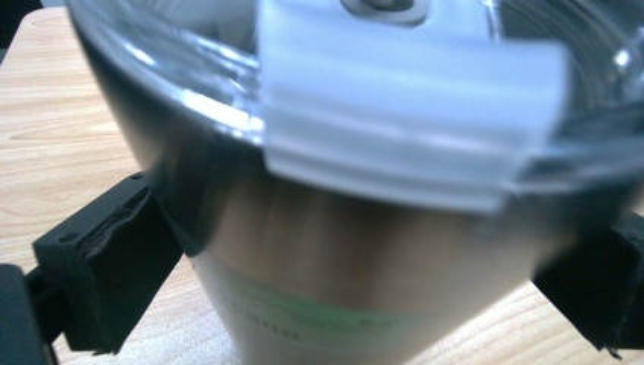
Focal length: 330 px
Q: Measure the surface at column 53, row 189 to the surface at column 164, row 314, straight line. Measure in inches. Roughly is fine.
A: approximately 5 in
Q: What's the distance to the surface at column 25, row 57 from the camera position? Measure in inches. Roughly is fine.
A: approximately 11 in
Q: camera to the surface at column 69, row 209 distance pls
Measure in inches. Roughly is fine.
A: approximately 8 in
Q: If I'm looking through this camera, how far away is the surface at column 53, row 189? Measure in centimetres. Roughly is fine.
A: approximately 21 cm
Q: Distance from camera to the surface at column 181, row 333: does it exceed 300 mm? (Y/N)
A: N
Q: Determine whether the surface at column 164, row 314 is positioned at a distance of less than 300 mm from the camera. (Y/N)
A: Y
